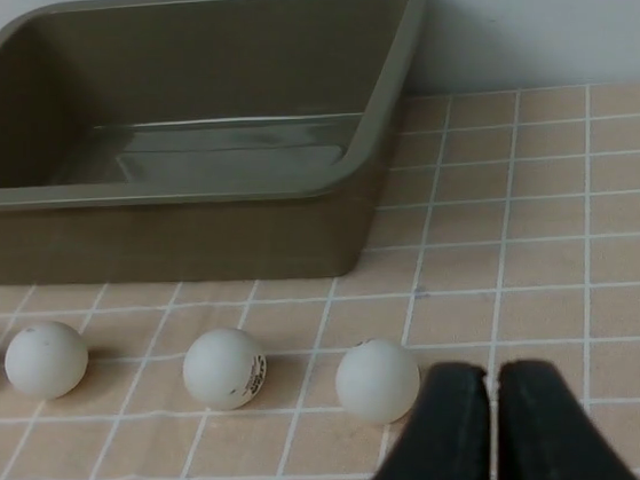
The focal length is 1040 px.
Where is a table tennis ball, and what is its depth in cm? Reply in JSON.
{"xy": [227, 354], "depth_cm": 50.5}
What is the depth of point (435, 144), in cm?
68.3
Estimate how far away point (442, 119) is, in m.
0.707
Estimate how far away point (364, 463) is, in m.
0.483
